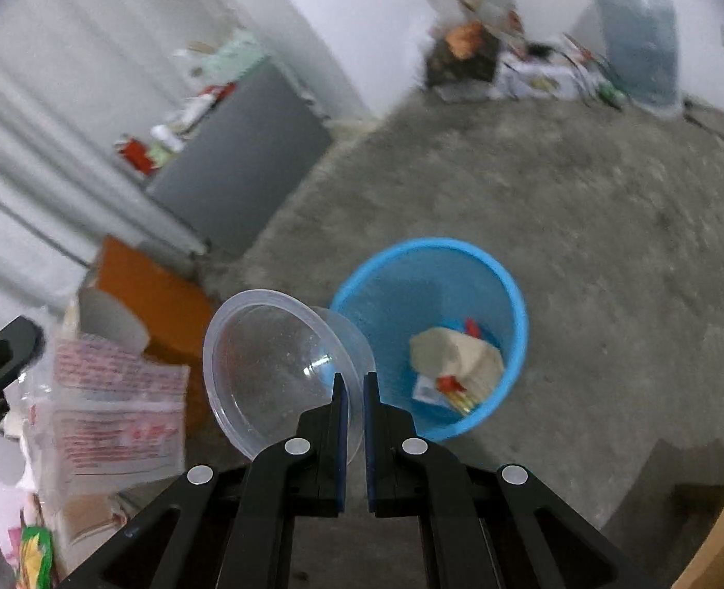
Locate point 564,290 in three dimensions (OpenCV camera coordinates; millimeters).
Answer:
(360, -11, 484)

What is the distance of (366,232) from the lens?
2.511 ft

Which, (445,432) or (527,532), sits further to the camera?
(445,432)

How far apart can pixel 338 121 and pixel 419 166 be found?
0.481 m

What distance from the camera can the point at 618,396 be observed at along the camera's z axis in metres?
0.365

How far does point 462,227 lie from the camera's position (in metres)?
0.644

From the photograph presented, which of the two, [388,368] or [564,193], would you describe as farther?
[564,193]

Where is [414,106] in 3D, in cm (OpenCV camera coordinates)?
(18.0, -64.6, 94.7)

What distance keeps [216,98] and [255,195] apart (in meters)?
0.351

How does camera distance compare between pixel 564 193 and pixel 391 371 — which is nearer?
pixel 391 371

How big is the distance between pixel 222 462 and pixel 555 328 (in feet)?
2.437

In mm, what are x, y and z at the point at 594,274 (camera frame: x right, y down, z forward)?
(423, -42, 467)

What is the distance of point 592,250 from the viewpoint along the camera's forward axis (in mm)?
486

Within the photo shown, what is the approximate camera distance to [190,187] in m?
0.778

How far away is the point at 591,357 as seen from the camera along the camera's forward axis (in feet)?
1.363

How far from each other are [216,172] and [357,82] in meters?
0.555

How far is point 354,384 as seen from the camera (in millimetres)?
110

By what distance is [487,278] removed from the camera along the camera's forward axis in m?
0.368

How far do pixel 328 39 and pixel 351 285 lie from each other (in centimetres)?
86.9

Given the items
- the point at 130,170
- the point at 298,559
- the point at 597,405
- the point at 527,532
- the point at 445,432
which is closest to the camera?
the point at 527,532

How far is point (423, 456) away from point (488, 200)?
26.69 inches

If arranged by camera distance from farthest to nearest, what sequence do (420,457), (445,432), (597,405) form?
(597,405) → (445,432) → (420,457)

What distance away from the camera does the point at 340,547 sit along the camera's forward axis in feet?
1.443
